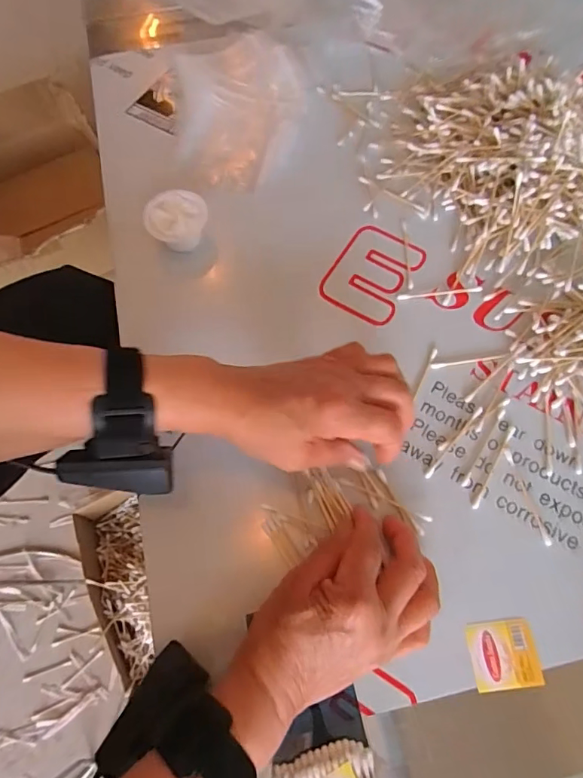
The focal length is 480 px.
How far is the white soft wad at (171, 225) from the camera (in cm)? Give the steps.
Endpoints: (143, 219), (208, 219)
Actual size ≈ 5.8 cm
Size in the image = 208 - 143 = 65 px
Distance = focal length · actual size / size in the image = 480 · 5.8 / 65 = 42.8 cm
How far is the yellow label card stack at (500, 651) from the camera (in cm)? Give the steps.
Endpoints: (496, 620), (512, 690)
Actual size ≈ 4.7 cm
Size in the image = √((512 - 496)² + (690 - 620)²) = 72 px
Distance = focal length · actual size / size in the image = 480 · 4.7 / 72 = 31.3 cm
